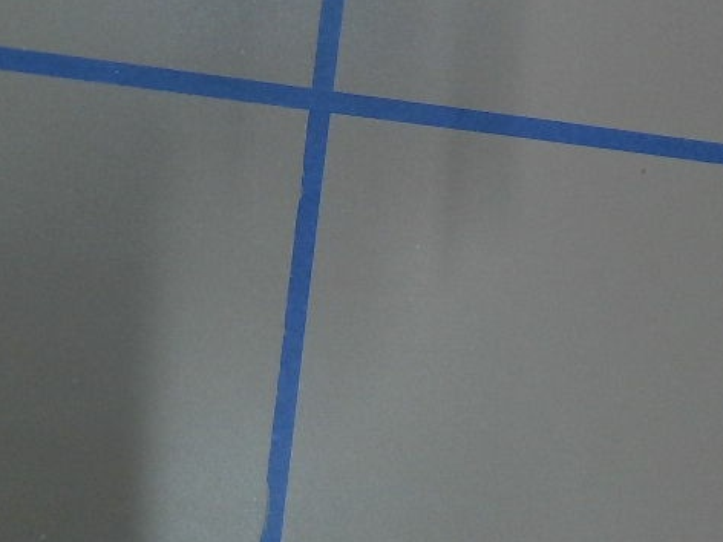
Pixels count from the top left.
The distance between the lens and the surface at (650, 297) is 14.0 in.
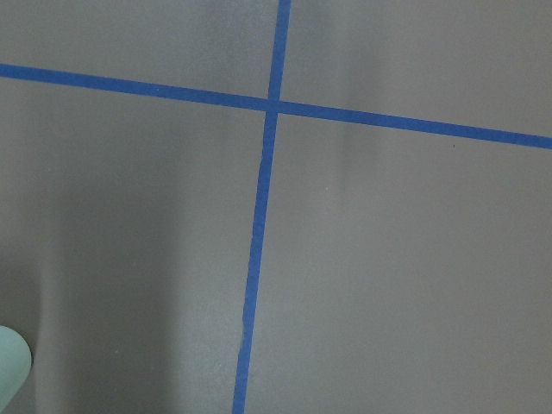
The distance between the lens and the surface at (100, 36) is 12.3 in.
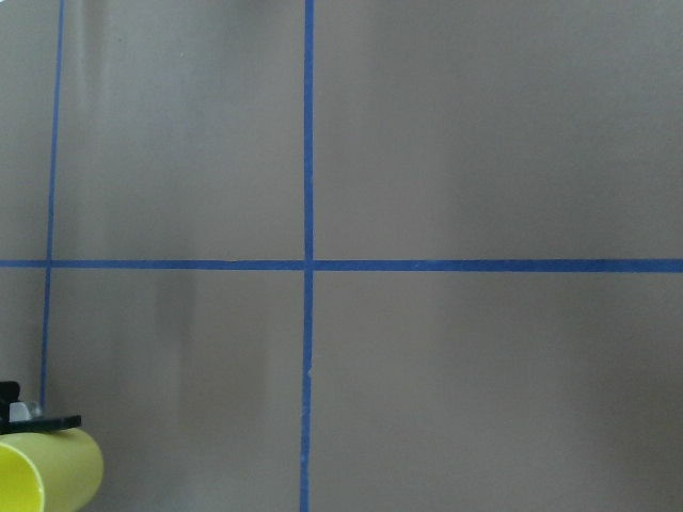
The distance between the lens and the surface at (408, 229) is 16.6 in.
